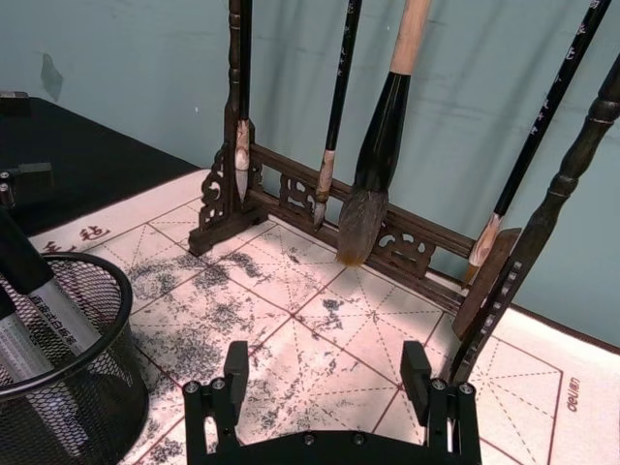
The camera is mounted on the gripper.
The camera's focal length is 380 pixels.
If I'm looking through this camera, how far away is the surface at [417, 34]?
20.6 cm
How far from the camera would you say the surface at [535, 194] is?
32.5 cm
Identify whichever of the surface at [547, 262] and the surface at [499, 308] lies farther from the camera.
the surface at [547, 262]
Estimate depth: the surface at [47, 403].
16.0 cm
